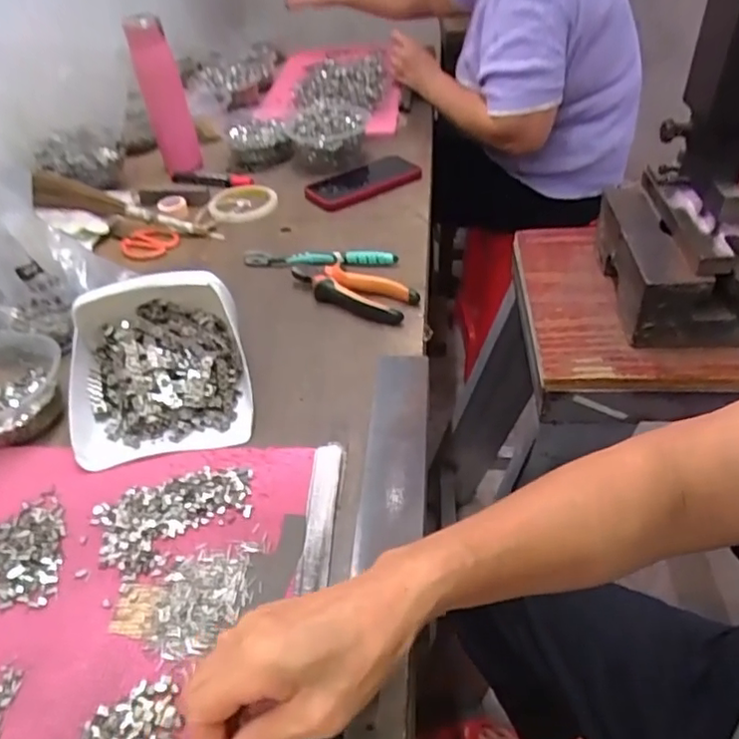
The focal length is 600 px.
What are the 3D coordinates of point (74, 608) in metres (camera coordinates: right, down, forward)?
(-0.199, 0.161, 0.406)

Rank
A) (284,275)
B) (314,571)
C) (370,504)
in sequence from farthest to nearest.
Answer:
(284,275), (370,504), (314,571)

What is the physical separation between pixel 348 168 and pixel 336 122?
72mm

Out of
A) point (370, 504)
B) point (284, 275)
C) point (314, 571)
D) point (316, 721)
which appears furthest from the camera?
point (284, 275)

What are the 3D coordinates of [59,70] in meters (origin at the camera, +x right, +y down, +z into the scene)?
(-0.421, -0.406, 0.817)

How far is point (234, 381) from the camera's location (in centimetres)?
55.1

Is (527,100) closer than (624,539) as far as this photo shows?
No

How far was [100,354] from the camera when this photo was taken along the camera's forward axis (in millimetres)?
589

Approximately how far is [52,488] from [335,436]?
231 mm

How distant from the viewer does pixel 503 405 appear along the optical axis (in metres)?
1.054

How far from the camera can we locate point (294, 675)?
0.278 metres

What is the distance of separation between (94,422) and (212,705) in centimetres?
31.2

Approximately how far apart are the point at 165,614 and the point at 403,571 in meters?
0.178

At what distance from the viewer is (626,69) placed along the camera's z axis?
106.5 cm

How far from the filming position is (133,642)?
384 mm

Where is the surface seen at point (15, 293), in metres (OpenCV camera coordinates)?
(-0.342, -0.074, 0.582)

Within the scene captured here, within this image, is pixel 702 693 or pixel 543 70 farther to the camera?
pixel 543 70

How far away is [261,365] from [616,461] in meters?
0.343

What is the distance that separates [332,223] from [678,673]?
2.066ft

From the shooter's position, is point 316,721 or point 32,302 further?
point 32,302

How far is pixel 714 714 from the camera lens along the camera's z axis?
0.463 m

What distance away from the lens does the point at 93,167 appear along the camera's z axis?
0.877 meters

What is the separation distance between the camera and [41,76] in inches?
32.28
